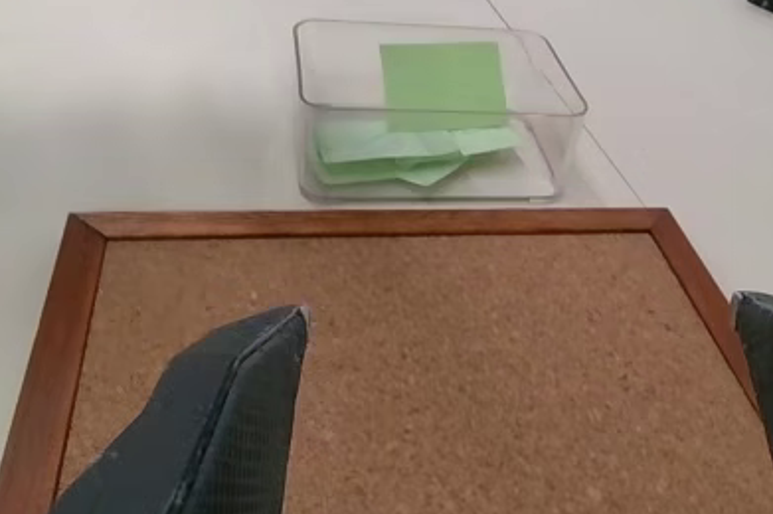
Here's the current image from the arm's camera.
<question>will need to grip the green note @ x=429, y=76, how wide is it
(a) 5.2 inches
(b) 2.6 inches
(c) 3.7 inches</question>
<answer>b</answer>
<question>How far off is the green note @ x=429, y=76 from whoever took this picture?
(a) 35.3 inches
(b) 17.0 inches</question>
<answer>b</answer>
